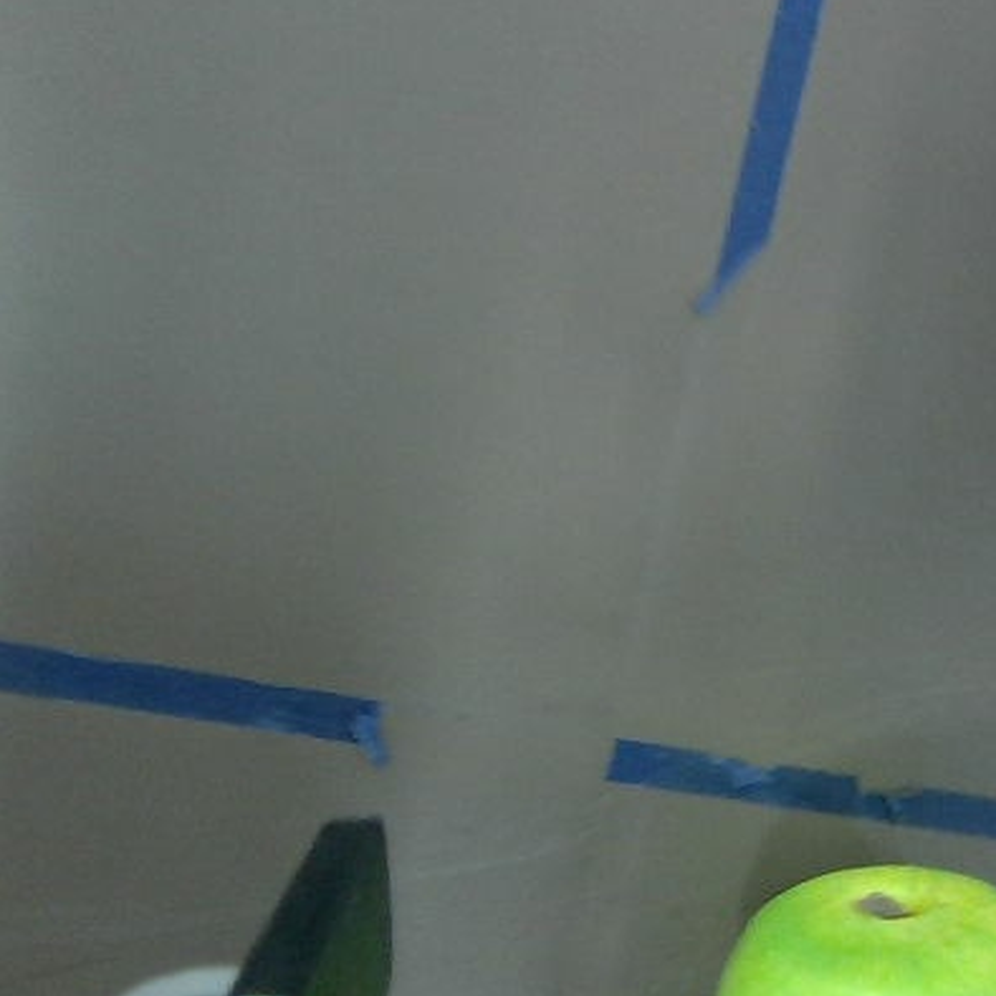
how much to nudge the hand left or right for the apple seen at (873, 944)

36 mm to the right.

